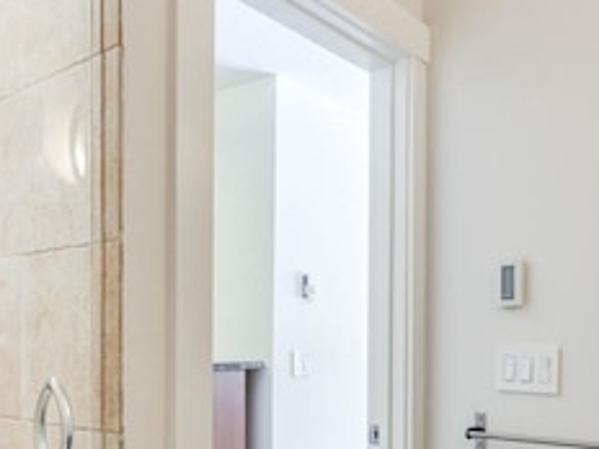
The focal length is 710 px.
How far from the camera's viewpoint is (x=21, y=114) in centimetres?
151

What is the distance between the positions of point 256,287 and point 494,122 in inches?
69.3

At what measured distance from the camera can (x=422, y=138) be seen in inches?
79.6

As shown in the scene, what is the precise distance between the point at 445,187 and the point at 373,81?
0.37 m

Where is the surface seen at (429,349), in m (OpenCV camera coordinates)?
(0.37, 0.36, 1.95)

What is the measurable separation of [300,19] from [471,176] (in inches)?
23.5

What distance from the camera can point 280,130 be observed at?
352 centimetres

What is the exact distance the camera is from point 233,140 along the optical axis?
3.67 m

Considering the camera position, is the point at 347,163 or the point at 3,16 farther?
the point at 347,163

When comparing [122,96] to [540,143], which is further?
[540,143]

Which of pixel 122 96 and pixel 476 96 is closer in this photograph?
pixel 122 96

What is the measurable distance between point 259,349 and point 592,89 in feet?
6.72

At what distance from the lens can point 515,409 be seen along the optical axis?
1.76m

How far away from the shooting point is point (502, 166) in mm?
1890

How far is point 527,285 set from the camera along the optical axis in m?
1.79

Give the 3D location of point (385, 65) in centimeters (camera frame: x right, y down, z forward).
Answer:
(25, -43, 207)

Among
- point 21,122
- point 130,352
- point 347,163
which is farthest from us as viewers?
point 347,163

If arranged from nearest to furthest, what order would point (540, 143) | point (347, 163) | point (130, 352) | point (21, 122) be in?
point (130, 352) < point (21, 122) < point (540, 143) < point (347, 163)

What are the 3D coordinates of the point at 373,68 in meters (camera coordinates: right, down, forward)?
(0.22, -0.42, 2.09)

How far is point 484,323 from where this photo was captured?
6.08 feet

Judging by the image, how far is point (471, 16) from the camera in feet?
6.65

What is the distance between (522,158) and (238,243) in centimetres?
191

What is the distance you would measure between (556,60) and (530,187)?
0.32 meters
